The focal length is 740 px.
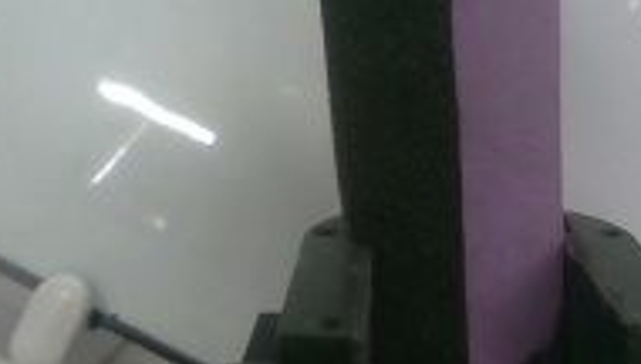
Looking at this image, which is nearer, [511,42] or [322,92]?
[511,42]

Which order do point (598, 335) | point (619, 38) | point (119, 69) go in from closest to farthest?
point (598, 335) → point (619, 38) → point (119, 69)

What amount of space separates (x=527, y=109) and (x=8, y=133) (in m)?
0.124

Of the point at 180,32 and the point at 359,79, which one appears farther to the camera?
the point at 180,32

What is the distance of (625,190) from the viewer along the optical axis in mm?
144

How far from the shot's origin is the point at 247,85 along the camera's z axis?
159 millimetres

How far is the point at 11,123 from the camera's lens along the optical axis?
17.0 centimetres

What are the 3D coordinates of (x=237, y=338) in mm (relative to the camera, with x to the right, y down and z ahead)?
(-17, 34, 159)

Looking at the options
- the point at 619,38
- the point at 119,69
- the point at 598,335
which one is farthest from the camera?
the point at 119,69

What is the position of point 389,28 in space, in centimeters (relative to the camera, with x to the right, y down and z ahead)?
(0.8, -1.8, 8.7)

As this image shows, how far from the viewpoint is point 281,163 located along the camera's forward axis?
15.7 cm

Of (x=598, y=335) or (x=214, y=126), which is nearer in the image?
(x=598, y=335)

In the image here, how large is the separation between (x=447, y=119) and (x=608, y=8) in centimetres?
7.5

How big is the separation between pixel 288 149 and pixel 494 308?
74 millimetres

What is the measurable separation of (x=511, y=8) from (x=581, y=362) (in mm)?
44

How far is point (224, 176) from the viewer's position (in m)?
0.160

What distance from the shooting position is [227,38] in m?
0.160

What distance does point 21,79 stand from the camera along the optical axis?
0.557 feet

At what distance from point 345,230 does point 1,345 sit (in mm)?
127

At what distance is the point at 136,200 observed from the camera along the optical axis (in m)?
0.164

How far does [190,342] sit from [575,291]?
0.315 feet

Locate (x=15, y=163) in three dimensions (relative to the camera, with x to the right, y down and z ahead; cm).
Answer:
(-6.7, -0.4, 17.0)

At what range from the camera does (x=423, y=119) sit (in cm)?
8.9
